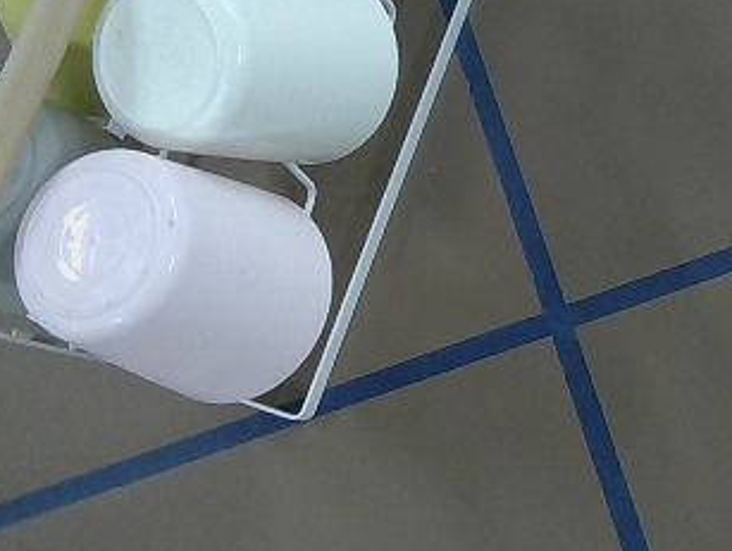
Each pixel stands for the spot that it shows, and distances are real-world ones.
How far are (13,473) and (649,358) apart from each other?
0.27 meters

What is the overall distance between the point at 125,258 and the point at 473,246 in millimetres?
181

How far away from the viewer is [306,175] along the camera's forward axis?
484 millimetres

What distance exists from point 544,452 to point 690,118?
0.495 feet

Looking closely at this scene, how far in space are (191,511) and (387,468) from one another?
8.3cm

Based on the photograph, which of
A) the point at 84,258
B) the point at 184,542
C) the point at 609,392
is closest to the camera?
the point at 84,258

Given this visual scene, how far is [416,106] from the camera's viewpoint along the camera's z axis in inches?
19.02

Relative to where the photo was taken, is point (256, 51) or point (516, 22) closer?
point (256, 51)

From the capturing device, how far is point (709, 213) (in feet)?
1.46

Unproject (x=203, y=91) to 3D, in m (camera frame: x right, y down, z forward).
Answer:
(-0.048, -0.055, 0.338)

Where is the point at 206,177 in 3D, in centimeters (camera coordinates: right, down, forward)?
(-4.9, -3.0, 34.9)

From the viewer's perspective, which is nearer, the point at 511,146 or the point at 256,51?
the point at 256,51

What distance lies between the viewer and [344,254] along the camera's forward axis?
0.48m

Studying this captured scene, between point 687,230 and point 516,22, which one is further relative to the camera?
point 516,22

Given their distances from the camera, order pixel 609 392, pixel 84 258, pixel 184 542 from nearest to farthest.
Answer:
pixel 84 258 → pixel 609 392 → pixel 184 542

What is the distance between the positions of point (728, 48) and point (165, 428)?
287 mm

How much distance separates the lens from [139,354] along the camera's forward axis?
34.0cm

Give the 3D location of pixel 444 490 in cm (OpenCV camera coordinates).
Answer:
(3.2, 8.5, 45.4)

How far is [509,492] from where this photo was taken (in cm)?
44.7

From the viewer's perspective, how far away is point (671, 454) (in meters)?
0.43

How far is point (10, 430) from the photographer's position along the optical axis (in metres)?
0.51

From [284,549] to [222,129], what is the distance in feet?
0.65

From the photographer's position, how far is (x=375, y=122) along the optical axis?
0.40 m
